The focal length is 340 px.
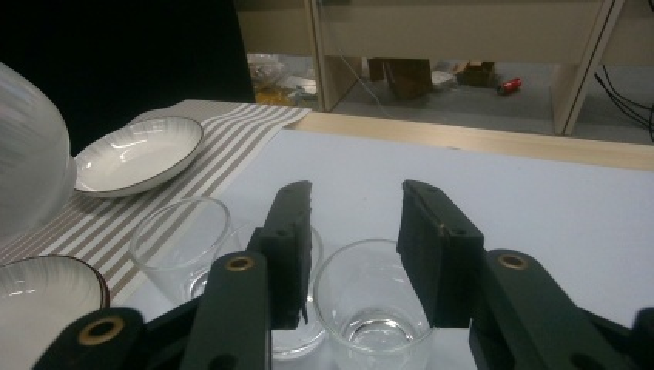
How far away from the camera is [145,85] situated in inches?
41.14

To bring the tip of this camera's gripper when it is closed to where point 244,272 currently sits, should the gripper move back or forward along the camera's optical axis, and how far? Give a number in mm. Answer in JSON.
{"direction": "back", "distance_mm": 46}

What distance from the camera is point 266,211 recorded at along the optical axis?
1.230 ft

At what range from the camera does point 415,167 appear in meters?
0.404

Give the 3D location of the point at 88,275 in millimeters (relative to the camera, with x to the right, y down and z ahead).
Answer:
(-206, 77, 287)

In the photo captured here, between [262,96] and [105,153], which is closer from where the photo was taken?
[105,153]

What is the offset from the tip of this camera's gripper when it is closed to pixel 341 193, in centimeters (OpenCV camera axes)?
(0.8, 0.2, 27.2)

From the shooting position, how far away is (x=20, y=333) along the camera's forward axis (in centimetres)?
28.0

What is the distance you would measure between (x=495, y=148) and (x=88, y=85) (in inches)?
38.30

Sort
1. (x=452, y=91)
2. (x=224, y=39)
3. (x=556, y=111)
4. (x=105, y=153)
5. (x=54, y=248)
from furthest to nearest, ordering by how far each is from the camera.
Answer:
(x=452, y=91) → (x=556, y=111) → (x=224, y=39) → (x=105, y=153) → (x=54, y=248)

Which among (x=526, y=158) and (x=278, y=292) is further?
(x=526, y=158)

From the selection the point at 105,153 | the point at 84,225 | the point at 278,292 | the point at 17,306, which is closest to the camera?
the point at 278,292

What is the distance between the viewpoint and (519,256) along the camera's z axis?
70 mm

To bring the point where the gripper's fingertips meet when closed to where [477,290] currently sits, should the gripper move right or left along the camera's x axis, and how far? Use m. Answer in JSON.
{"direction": "right", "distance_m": 0.024}

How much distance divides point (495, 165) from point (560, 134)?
1.452 metres

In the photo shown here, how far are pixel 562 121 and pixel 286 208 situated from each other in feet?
5.924

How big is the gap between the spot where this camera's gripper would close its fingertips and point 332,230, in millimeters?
232

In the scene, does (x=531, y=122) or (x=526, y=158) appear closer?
(x=526, y=158)

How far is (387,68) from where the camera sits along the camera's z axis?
1944 mm

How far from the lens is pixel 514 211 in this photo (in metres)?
0.330

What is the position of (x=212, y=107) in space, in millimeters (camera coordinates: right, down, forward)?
(-228, -155, 662)

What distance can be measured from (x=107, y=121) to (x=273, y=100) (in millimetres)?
1179

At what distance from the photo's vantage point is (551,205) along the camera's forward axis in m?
0.330

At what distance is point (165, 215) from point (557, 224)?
0.349 m

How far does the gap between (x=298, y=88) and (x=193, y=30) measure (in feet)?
3.148

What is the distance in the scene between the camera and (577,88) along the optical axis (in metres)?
1.394

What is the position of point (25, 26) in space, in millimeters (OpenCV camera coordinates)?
(-663, -349, 734)
